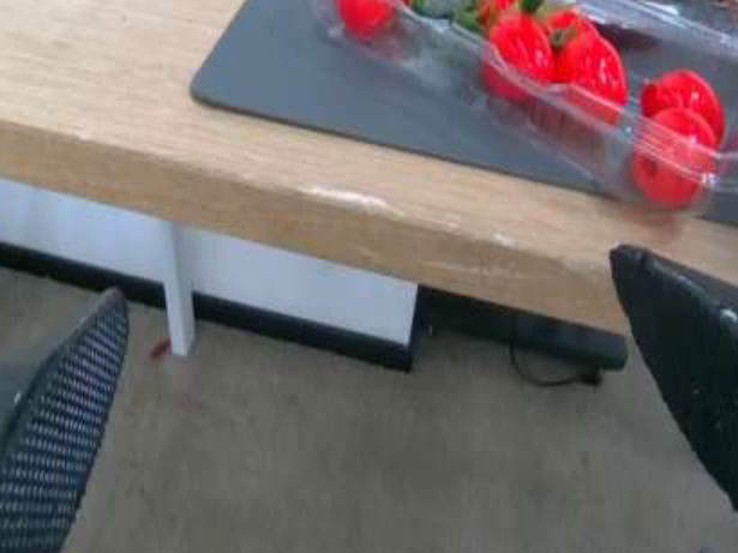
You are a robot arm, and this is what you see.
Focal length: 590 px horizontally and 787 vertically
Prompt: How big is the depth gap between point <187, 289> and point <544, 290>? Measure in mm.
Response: 848 millimeters.

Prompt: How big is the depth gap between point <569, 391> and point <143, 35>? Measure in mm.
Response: 917 millimeters.

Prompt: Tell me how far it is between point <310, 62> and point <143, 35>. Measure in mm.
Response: ~82 millimeters

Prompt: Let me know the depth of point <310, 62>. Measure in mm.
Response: Close to 263 millimeters.

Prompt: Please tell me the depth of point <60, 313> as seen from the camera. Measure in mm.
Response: Roughly 1120 millimeters from the viewpoint.

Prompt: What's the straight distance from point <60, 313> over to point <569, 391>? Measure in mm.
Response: Somewhere around 1016 millimeters.

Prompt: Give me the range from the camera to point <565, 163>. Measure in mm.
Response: 234 millimeters.

